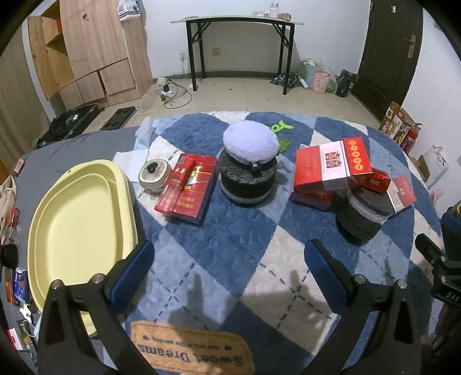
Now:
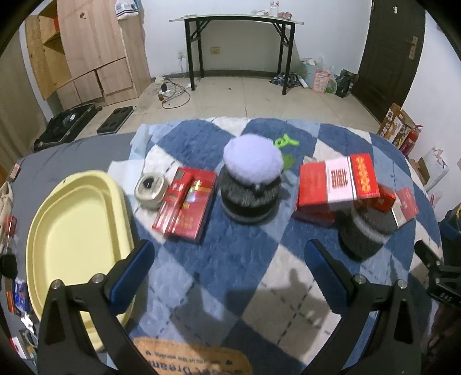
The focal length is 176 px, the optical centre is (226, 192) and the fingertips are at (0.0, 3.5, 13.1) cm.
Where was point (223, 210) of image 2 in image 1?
[223, 193]
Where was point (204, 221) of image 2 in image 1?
[204, 203]
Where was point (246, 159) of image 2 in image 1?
[243, 141]
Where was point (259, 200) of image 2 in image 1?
[256, 178]
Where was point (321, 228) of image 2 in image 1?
[319, 211]
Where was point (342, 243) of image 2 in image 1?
[340, 226]
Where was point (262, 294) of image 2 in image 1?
[262, 275]
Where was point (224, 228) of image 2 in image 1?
[224, 210]
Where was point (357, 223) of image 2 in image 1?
[353, 203]
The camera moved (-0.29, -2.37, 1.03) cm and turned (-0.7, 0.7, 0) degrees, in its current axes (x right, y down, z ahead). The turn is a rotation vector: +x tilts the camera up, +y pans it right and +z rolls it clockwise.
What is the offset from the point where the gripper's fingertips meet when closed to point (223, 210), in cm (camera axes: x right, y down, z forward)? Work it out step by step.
Same point in image 1: (223, 193)
Lens distortion: small
Corrected for the turn = (223, 193) rotated by (0.7, -0.7, 0) degrees = (221, 191)
Disparity in y = 191 − 210 = -19 px
Pixels from centre = 191 − 192 = -1 px
Depth = (focal length × move down − pixels from centre × move ahead) ÷ disparity = (176 × (-2.37) − (-1) × 1.03) ÷ (-19) = (-417.12 − (-1.03)) ÷ (-19) = -416.09 ÷ (-19) = 21.9 cm
Right of the camera = (x − centre x) × depth ÷ focal length = (223 − 226) × 21.9 ÷ 176 = -0.4 cm
Down from the camera = (y − centre y) × depth ÷ focal length = (210 − 192) × 21.9 ÷ 176 = 2.2 cm
Offset = (right, down, depth) − fingertips = (-0.4, 2.2, 21.9) − (0.0, 3.5, 13.1) = (-0.4, -1.3, 8.8) cm
Between the fingers? no
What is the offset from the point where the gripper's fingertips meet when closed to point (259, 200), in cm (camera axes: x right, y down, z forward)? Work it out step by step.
Same point in image 1: (256, 178)
Lens distortion: small
Corrected for the turn = (256, 178) rotated by (0.7, -0.7, 0) degrees = (254, 176)
Disparity in y = 176 − 200 = -24 px
Pixels from centre = 176 − 192 = -16 px
Depth = (focal length × move down − pixels from centre × move ahead) ÷ disparity = (176 × (-2.37) − (-16) × 1.03) ÷ (-24) = (-417.12 − (-16.48)) ÷ (-24) = -400.64 ÷ (-24) = 16.7 cm
Right of the camera = (x − centre x) × depth ÷ focal length = (259 − 226) × 16.7 ÷ 176 = 3.1 cm
Down from the camera = (y − centre y) × depth ÷ focal length = (200 − 192) × 16.7 ÷ 176 = 0.8 cm
Offset = (right, down, depth) − fingertips = (3.1, 0.8, 16.7) − (0.0, 3.5, 13.1) = (3.1, -2.7, 3.6) cm
Between the fingers? no
